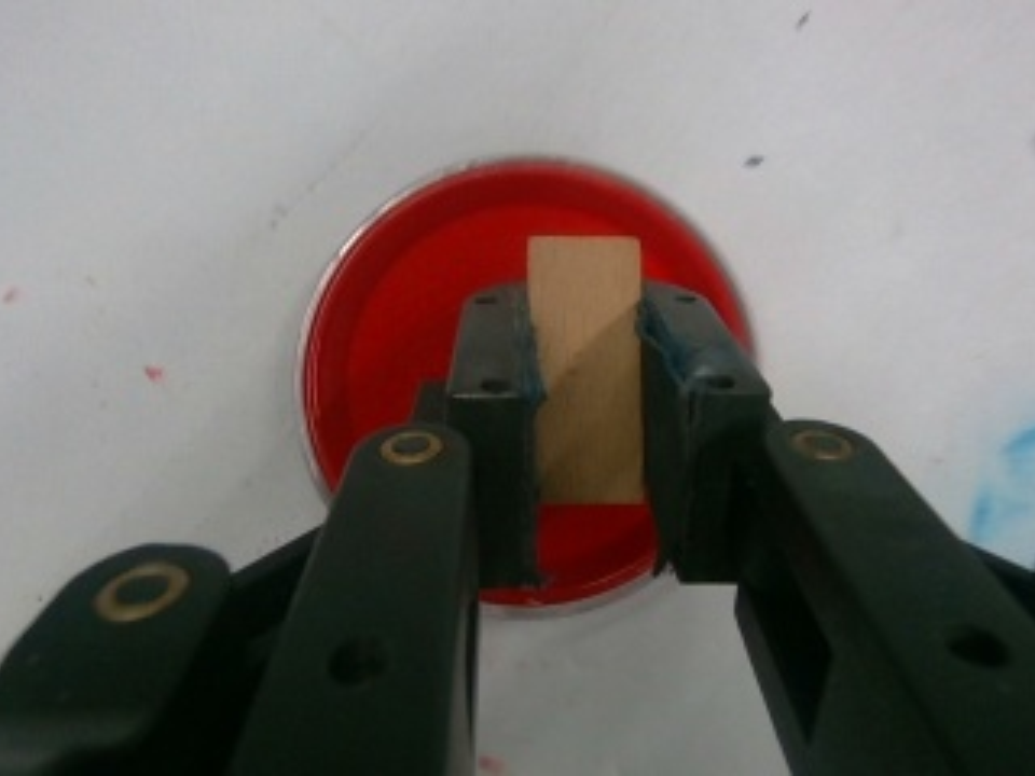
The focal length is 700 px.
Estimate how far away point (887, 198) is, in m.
0.14
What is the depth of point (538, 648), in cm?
13.0
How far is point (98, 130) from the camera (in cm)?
13.9
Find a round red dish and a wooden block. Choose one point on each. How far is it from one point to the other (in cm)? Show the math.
Round red dish: pixel (441, 247), depth ≈ 12.5 cm
Wooden block: pixel (583, 266), depth ≈ 9.2 cm
Difference in the image plane ≈ 2.5 cm
Depth difference = 12.5 - 9.2 = 3.3 cm
Distance = sqrt(difference in the image plane^2 + depth difference^2) = sqrt(2.5^2 + 3.3^2) = 4.1 cm
